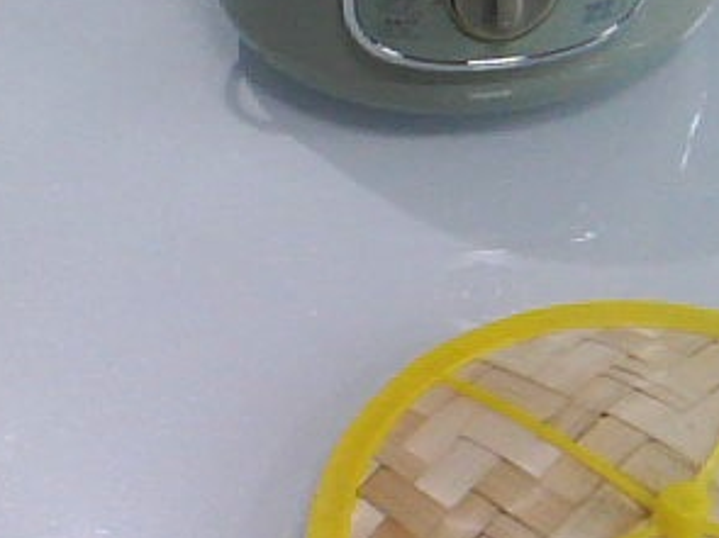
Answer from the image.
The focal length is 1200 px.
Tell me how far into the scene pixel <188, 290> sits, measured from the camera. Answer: 19.7 in
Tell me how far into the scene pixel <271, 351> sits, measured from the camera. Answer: 18.7 in
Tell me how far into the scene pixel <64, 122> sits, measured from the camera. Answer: 23.0 in
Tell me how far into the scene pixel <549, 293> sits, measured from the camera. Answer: 19.5 in
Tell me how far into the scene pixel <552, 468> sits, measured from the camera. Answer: 15.4 in
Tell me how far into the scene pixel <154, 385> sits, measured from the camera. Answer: 18.2 in
